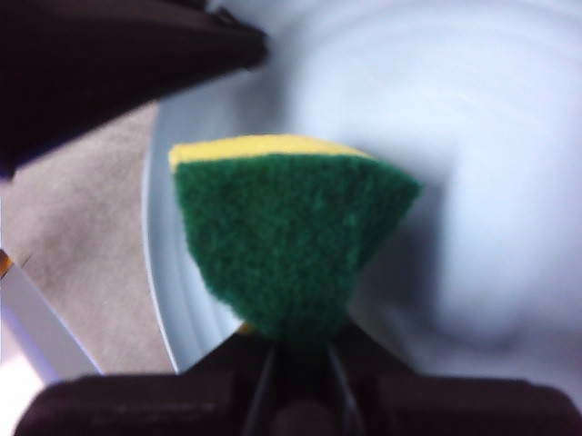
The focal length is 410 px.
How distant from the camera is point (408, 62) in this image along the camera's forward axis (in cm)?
13.0

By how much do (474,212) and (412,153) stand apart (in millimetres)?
26

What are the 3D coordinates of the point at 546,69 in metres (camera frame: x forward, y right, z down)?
(0.110, 0.066, -0.039)

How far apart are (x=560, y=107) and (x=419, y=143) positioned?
0.038 m

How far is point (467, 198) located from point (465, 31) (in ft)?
0.160

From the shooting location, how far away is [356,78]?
0.462ft

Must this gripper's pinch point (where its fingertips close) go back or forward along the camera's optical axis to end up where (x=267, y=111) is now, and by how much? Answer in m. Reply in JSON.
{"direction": "forward", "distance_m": 0.030}

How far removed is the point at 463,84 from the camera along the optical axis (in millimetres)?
122

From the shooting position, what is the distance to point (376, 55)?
5.37 inches

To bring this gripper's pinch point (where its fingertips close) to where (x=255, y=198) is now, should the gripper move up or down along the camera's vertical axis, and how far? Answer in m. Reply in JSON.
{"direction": "up", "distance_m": 0.030}

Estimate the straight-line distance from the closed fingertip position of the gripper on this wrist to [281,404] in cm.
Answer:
3.9

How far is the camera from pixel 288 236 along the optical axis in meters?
0.086

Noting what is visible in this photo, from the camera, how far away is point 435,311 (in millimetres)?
132

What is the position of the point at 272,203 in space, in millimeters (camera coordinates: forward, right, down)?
(84, -5, -3)

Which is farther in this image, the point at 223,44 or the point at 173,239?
the point at 173,239

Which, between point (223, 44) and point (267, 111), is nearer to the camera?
point (223, 44)

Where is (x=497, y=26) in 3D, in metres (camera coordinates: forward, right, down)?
(0.115, 0.056, -0.053)

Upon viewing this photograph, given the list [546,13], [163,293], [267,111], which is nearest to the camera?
[546,13]

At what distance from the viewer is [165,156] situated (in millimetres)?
187

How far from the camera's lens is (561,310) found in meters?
0.112

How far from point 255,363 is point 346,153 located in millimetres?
48

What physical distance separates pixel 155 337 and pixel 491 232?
237 millimetres

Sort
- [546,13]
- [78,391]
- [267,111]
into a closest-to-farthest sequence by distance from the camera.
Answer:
[78,391]
[546,13]
[267,111]

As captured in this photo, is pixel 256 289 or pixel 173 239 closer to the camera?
pixel 256 289

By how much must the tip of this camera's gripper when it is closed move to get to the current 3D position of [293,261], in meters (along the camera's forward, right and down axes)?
(-0.046, -0.001, -0.016)

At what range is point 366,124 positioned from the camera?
0.140 metres
